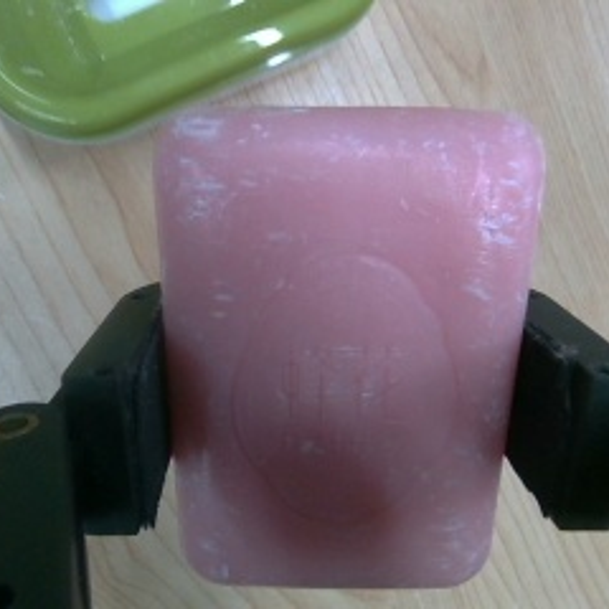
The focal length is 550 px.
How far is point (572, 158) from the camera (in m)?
0.17
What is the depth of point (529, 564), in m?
0.20
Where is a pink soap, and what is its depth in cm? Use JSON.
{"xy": [348, 216], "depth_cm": 6.8}
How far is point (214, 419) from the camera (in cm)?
7.8
